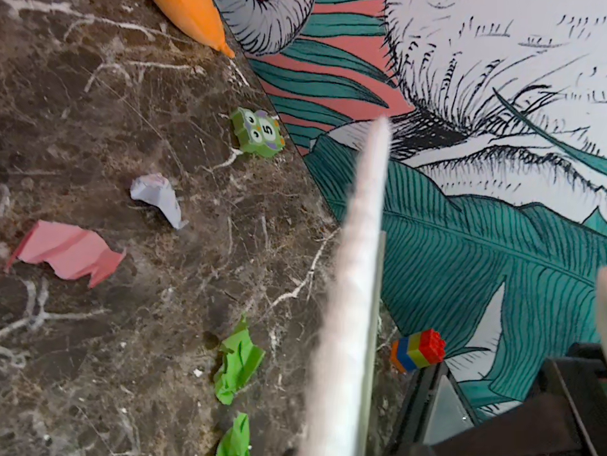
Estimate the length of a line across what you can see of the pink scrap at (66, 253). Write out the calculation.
Real span ≈ 3.9 cm
Opposite edges: (61, 278), (72, 225)
Span in pixels = √((72 − 61)² + (278 − 225)²) = 54 px
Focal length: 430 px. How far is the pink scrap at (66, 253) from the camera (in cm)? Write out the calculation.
Distance from the camera = focal length × real span ÷ span in pixels = 430 × 3.9 ÷ 54 = 31.1 cm
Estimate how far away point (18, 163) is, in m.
0.32
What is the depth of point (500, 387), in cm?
72.9
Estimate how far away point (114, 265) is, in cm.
34.4
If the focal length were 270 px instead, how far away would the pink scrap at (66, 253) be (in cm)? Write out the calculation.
Distance from the camera = focal length × real span ÷ span in pixels = 270 × 3.9 ÷ 54 = 19.5 cm
